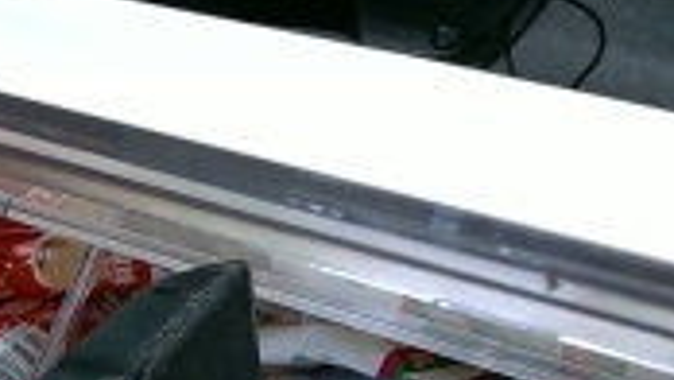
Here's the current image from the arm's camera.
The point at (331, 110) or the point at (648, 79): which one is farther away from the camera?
The point at (648, 79).
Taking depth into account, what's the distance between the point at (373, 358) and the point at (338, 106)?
0.05 meters.
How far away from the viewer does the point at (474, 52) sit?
1.71 meters.
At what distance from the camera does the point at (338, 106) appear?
0.18 meters.
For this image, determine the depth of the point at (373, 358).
0.16 meters.
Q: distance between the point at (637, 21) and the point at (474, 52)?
0.36 meters.
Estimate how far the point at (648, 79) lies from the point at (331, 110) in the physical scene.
1.53 meters.
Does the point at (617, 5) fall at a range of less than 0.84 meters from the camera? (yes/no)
No.
